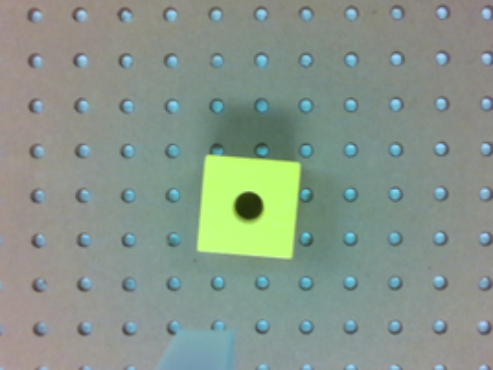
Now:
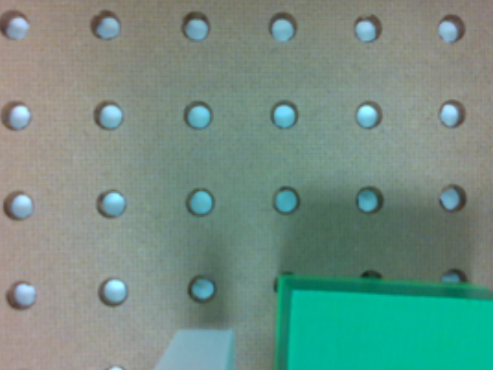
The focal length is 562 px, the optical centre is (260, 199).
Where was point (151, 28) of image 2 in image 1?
[373, 327]
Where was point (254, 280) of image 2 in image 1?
out of view
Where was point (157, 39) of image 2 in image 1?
[376, 333]
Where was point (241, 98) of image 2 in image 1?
[418, 362]
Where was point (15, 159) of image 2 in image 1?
out of view
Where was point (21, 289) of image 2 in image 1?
out of view
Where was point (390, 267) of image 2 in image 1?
out of view
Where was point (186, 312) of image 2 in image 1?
out of view
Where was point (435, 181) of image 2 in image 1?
out of view
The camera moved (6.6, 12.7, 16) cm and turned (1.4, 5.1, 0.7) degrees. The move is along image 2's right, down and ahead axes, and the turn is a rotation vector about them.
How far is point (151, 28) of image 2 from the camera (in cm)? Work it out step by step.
Same point in image 1: (373, 327)
Lens distortion: small
Corrected for the turn = (373, 327) rotated by (-1.4, -5.1, -0.7) degrees = (324, 339)
Shift in y = 339 − 28 = 311 px
Pixels from centre = 339 − 199 = 140 px
Depth = (focal length × move down − pixels from centre × move ahead) ÷ shift = (562 × 12.7 − 140 × 16) ÷ 311 = (7137.4 − 2240) ÷ 311 = 4897.4 ÷ 311 = 15.7 cm
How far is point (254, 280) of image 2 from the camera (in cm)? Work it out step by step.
Same point in image 1: out of view, so can't triangulate
Depth ≈ 16.2 cm
